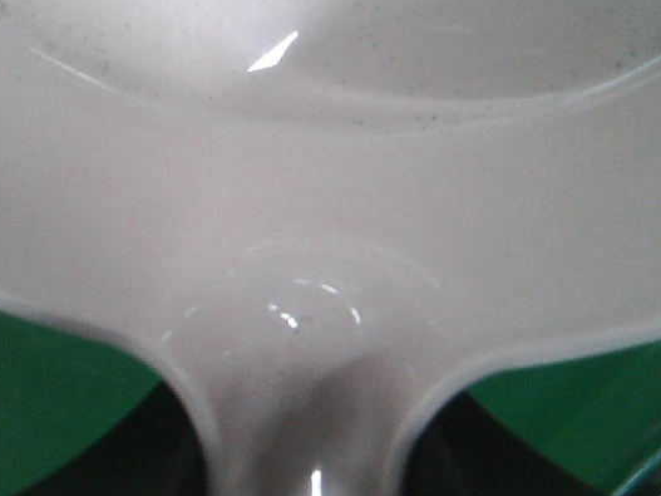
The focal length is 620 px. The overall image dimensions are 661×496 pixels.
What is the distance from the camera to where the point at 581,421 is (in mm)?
215

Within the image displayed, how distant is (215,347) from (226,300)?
11 mm

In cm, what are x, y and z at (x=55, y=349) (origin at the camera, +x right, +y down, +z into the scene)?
(-9.8, 3.6, 22.2)

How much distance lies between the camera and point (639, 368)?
0.660 feet

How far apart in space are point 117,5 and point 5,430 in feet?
0.636

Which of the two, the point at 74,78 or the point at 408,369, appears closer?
the point at 408,369

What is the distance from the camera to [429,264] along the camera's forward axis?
11.4 centimetres

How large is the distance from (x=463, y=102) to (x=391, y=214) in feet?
0.125

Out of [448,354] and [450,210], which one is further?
[450,210]

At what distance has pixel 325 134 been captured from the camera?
145mm

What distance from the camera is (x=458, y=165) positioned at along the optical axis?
0.442ft

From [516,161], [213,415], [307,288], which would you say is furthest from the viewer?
[516,161]

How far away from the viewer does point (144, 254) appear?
109 mm

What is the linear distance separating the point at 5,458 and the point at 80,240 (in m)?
0.198

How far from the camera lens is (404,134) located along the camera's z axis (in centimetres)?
14.3

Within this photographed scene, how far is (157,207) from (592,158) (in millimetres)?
85

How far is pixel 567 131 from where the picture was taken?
13.2cm

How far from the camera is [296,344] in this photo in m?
0.099

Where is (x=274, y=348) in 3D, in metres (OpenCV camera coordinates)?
(-0.009, 0.016, 0.098)

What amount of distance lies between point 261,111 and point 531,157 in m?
0.061

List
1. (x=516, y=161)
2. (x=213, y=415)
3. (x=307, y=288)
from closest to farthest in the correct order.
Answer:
(x=213, y=415) → (x=307, y=288) → (x=516, y=161)

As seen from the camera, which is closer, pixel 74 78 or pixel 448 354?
pixel 448 354

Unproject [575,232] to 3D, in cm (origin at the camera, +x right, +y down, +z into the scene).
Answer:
(4.3, -0.3, 11.3)
